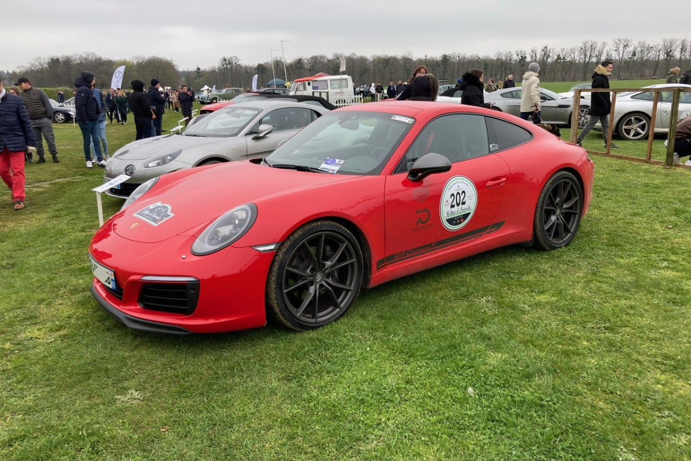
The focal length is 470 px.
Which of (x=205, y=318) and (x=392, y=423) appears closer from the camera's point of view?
(x=392, y=423)

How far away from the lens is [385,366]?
2.67 m

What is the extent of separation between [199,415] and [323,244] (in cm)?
125

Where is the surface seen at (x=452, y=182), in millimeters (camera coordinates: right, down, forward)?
(817, -366, 3592)

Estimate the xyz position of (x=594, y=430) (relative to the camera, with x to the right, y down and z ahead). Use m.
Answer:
(1.14, 0.91, 2.15)

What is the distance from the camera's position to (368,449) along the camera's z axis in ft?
6.80

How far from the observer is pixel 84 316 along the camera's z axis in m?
3.36

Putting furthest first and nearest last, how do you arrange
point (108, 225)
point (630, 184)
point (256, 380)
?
point (630, 184), point (108, 225), point (256, 380)

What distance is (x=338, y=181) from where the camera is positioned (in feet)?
10.6

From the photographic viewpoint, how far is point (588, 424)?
2.19 m

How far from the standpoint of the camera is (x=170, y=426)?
7.32ft

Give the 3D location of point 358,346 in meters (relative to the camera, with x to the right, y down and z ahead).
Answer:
(0.08, 0.71, 2.88)

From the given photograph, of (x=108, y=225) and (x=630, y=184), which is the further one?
(x=630, y=184)

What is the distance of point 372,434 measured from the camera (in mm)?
2164

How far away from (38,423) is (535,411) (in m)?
2.38

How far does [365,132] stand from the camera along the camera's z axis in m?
3.83

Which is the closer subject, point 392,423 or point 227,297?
point 392,423

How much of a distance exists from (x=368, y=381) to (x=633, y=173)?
23.7ft

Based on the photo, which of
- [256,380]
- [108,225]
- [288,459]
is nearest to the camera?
[288,459]

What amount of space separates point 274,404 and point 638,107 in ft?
39.6

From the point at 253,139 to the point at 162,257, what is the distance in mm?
4442

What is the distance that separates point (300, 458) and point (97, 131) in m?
10.3

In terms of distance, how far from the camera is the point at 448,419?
7.39 feet
